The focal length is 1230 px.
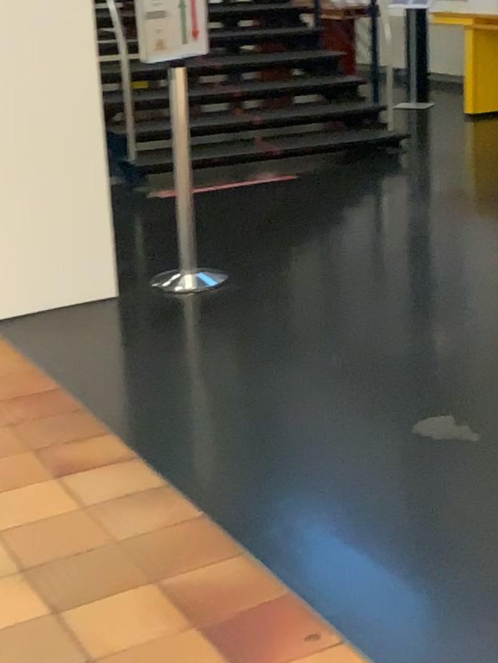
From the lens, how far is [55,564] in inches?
127

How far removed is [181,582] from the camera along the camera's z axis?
310 centimetres

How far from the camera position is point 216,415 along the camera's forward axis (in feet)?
13.8

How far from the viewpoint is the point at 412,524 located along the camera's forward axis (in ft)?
10.9

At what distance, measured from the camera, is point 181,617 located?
2.94 m

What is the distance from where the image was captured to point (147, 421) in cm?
419

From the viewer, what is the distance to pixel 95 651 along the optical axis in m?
2.82

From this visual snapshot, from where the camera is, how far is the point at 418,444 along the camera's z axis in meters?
3.83
